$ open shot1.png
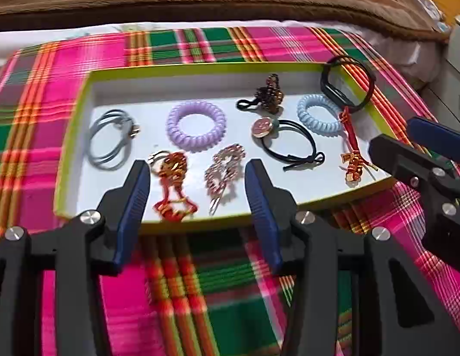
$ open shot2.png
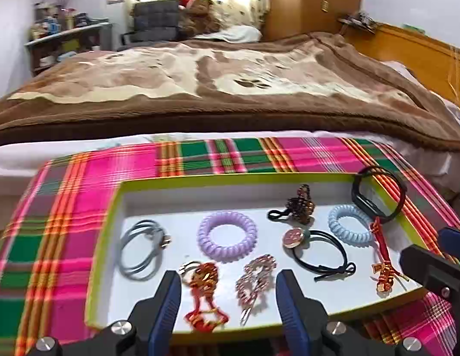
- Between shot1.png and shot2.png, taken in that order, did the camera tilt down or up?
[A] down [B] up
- B
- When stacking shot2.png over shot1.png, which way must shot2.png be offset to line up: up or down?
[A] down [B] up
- B
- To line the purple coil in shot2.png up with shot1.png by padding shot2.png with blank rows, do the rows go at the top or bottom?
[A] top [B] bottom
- B
